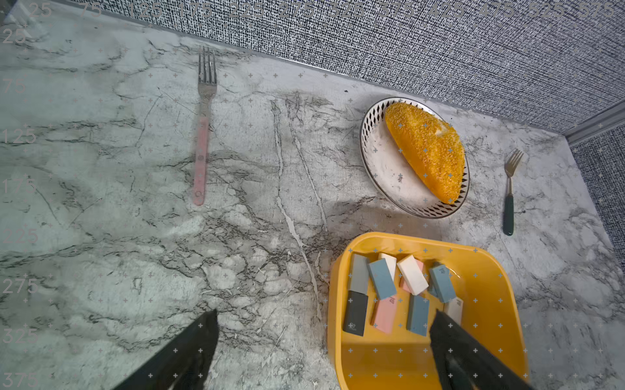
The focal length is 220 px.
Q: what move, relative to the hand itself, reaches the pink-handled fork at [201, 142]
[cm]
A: left: 15.1, up: 2.2, forward: 21.9
